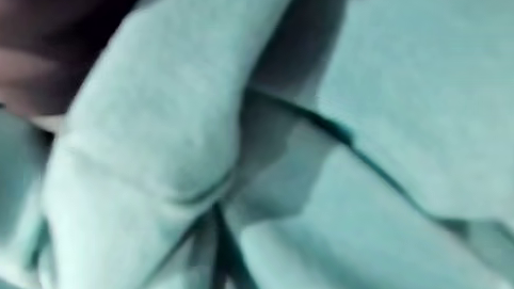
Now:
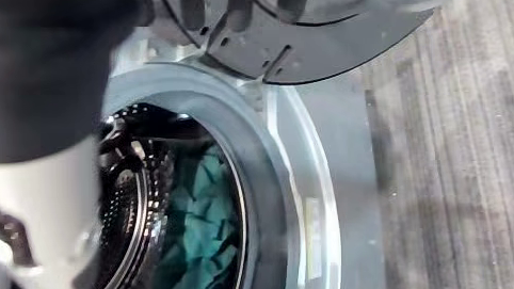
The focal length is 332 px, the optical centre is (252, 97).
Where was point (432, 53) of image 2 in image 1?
moved
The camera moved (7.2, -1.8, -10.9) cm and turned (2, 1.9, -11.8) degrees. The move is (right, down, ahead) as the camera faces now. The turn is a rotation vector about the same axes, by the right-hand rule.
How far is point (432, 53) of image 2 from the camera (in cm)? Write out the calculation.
Same point in image 1: it moved, so can't triangulate
Depth by eye ~ 6.4 cm
